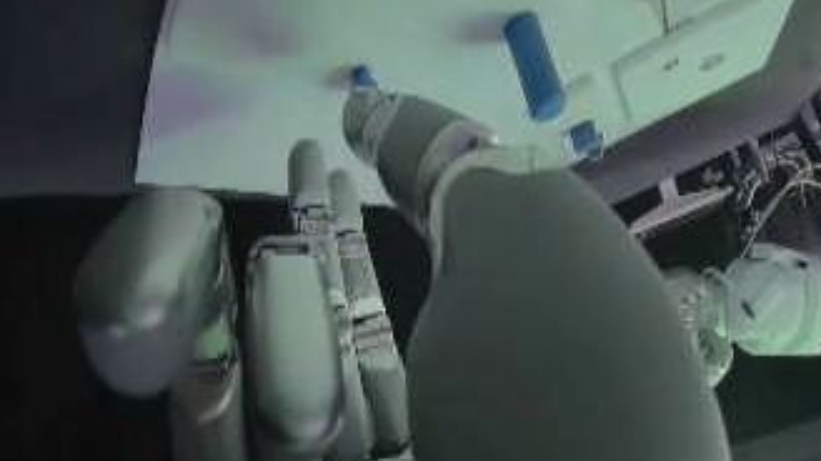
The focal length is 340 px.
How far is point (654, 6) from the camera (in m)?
0.13
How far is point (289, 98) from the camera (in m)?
0.15
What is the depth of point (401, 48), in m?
0.15
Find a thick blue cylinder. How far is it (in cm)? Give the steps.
Position in the image: (544, 93)
Endpoints: (519, 17), (553, 119)
Apparent span = sqrt((553 - 519)^2 + (119 - 17)^2) = 108 px
Real span: about 3.9 cm
Depth = focal length * real span / apparent span = 340 * 3.9 / 108 = 12.3 cm
